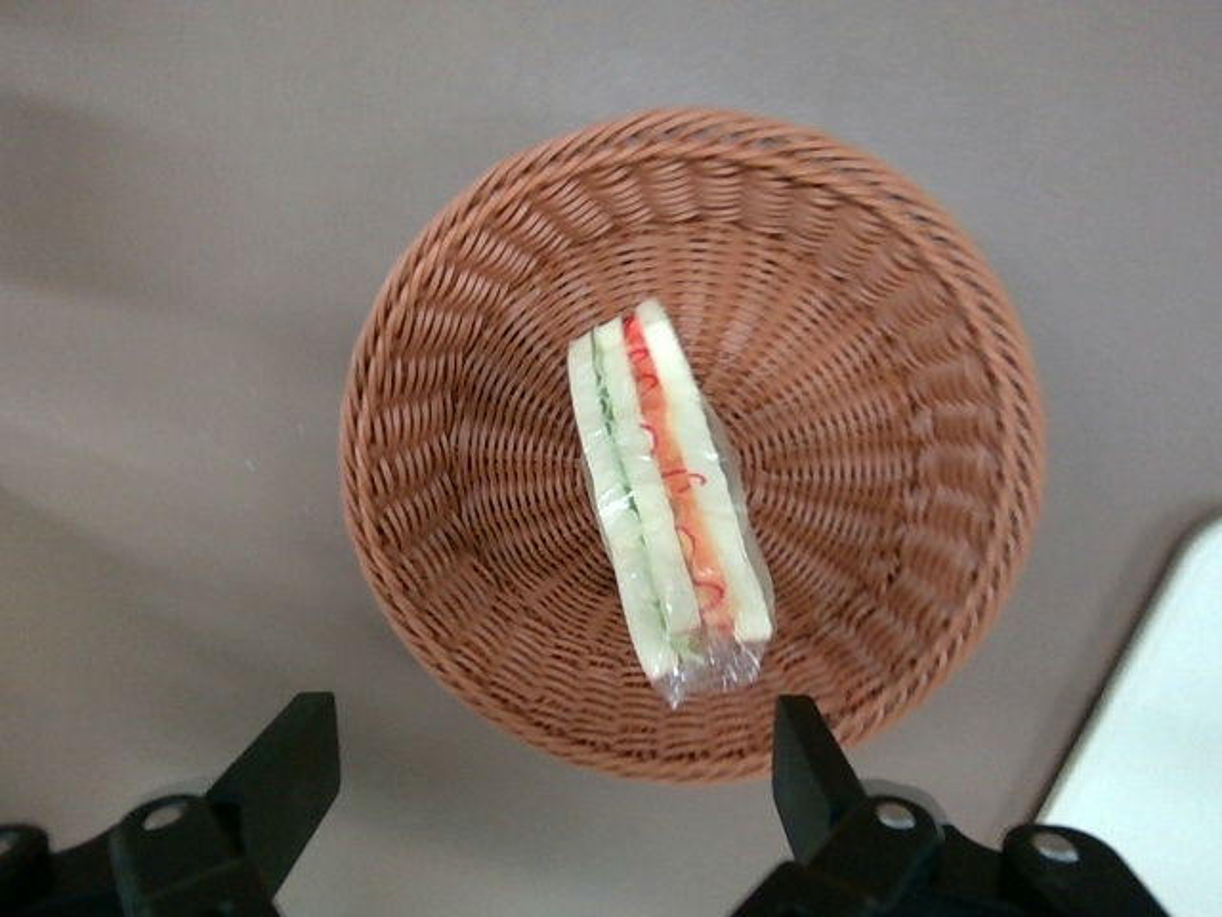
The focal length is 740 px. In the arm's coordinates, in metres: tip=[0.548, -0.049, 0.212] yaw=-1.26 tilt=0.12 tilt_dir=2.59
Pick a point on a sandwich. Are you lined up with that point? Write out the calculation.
Sandwich: pixel (667, 499)
Spot straight below the gripper: (607, 540)
Offset right in the image ≈ 0.021 m
Offset up in the image ≈ 0.014 m
Image right, in the arm's axes = (cos(yaw), sin(yaw)) = (cos(-1.26), sin(-1.26)) = (0.306, -0.952)
Image up, in the arm's axes = (-sin(yaw), cos(yaw)) = (0.952, 0.306)
Move = offset right · image right + offset up · image up = 0.021 · (0.306, -0.952) + 0.014 · (0.952, 0.306) = (0.020, -0.016) m
Target = tip + move = (0.548, -0.049) + (0.020, -0.016) = (0.568, -0.065) m
Distance to move = √(0.020² + (-0.016)²) = 0.026 m
Lined up (within 0.02 m)? 0.026 ≥ 0.02, so no
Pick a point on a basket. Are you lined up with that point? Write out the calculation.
Basket: pixel (869, 373)
Spot straight below the gripper: (607, 540)
Offset right in the image ≈ 0.110 m
Offset up in the image ≈ 0.051 m
Image right, in the arm's axes = (cos(yaw), sin(yaw)) = (cos(-1.26), sin(-1.26)) = (0.306, -0.952)
Image up, in the arm's axes = (-sin(yaw), cos(yaw)) = (0.952, 0.306)
Move = offset right · image right + offset up · image up = 0.110 · (0.306, -0.952) + 0.051 · (0.952, 0.306) = (0.082, -0.089) m
Target = tip + move = (0.548, -0.049) + (0.082, -0.089) = (0.630, -0.138) m
Distance to move = √(0.082² + (-0.089)²) = 0.121 m
Lined up (within 0.02 m)? 0.121 ≥ 0.02, so no
